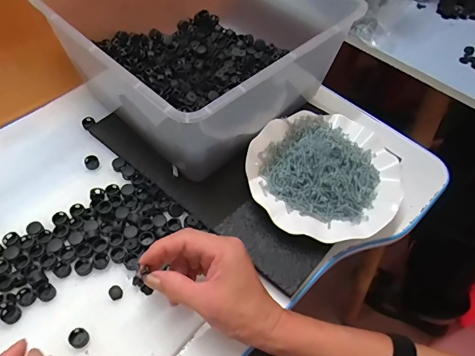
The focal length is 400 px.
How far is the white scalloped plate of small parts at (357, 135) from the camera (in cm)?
46.9
